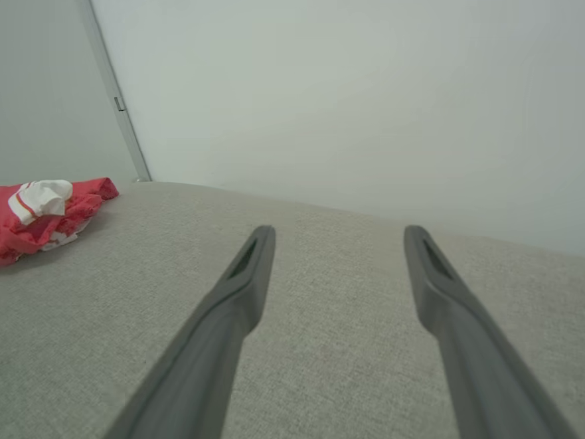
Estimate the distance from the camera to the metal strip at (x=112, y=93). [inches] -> ~35.3 inches
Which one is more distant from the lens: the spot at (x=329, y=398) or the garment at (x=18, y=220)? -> the garment at (x=18, y=220)
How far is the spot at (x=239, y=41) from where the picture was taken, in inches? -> ~24.7 inches
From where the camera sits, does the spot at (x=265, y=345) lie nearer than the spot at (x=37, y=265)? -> yes
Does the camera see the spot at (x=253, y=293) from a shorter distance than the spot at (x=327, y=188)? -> yes
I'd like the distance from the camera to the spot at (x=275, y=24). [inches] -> ~22.4 inches
